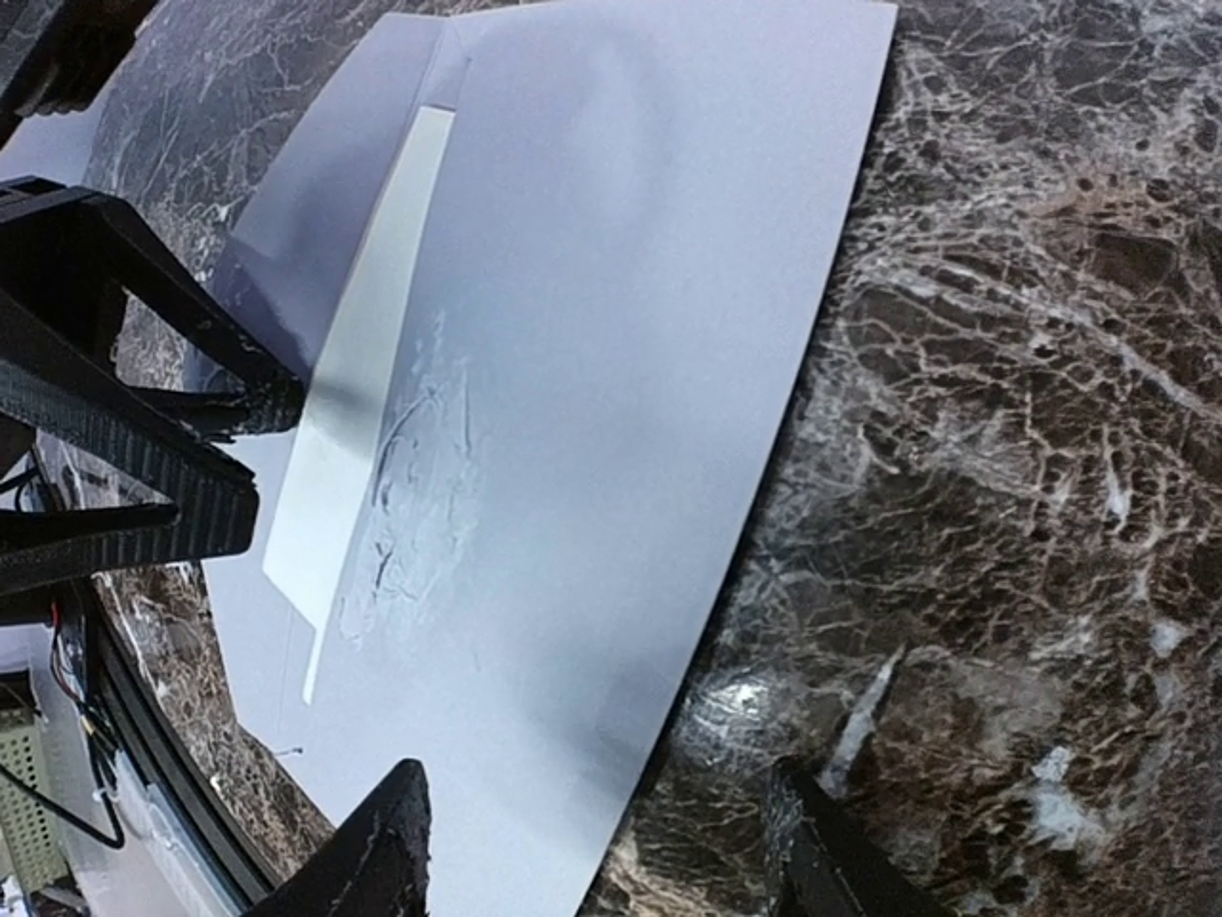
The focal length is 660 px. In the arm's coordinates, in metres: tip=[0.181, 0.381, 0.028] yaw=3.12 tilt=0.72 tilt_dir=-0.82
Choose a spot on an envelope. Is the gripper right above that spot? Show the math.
Envelope: at (611, 344)
Spot straight below the gripper: (647, 755)
Offset right in the picture ≈ -0.006 m
Offset up in the picture ≈ 0.073 m
Picture right, in the arm's axes = (cos(yaw), sin(yaw)) = (cos(3.12), sin(3.12)) = (-1.000, 0.022)
Picture up, in the arm's axes = (-sin(yaw), cos(yaw)) = (-0.022, -1.000)
Move = offset right × picture right + offset up × picture up = -0.006 × (-1.000, 0.022) + 0.073 × (-0.022, -1.000) = (0.004, -0.073) m
New position = tip + move = (0.181, 0.381) + (0.004, -0.073) = (0.185, 0.308) m
Distance to move = √(0.004² + (-0.073)²) = 0.073 m
Lined up (within 0.02 m)? 0.073 ≥ 0.02, so no
